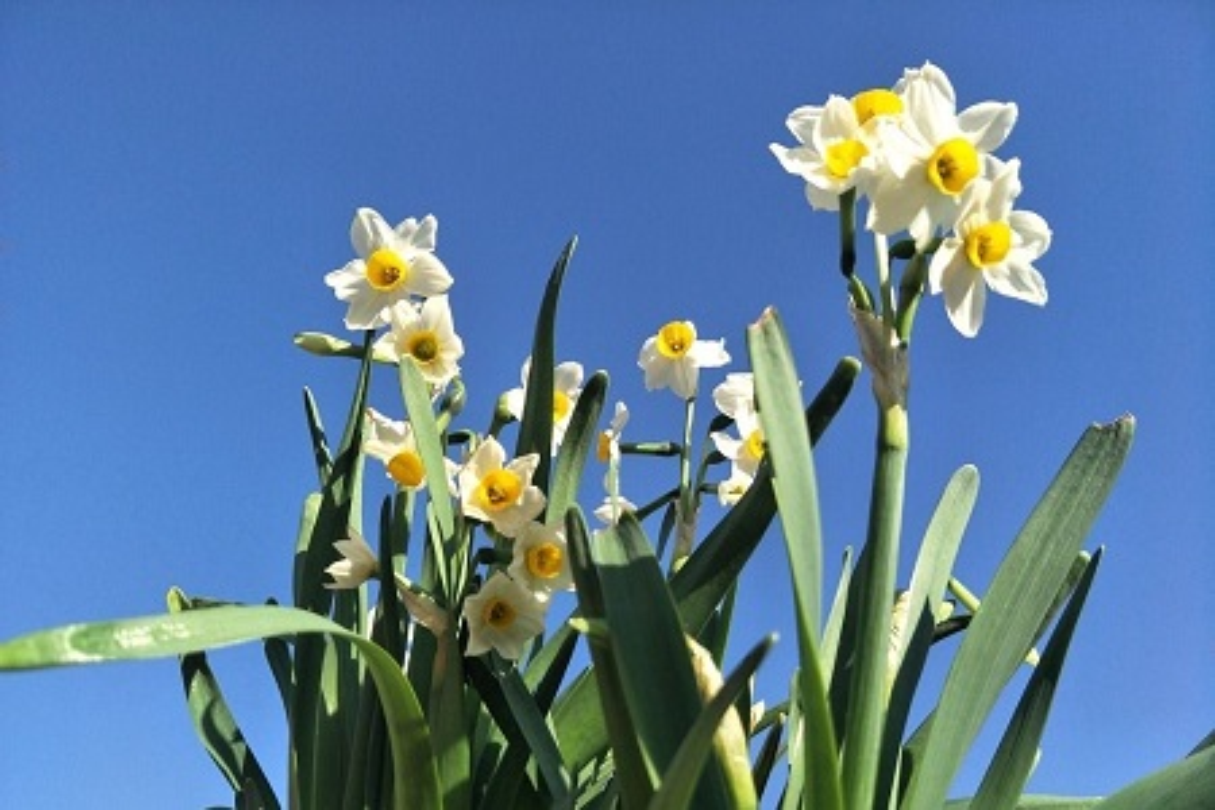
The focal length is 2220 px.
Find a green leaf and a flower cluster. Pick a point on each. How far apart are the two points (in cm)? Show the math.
Green leaf: at (544, 376), depth ≈ 69.9 cm
Flower cluster: at (927, 184), depth ≈ 57.5 cm
Difference in the image plane ≈ 11.3 cm
Depth difference = 69.9 − 57.5 = 12.4 cm
Straight-line distance = √(difference in the image plane² + depth difference²) = √(11.3² + 12.4²) = 16.8 cm
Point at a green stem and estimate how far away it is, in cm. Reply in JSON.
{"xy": [684, 495], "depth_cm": 71.1}
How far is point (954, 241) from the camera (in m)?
0.58
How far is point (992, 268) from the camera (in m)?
0.58
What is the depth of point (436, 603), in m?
0.66
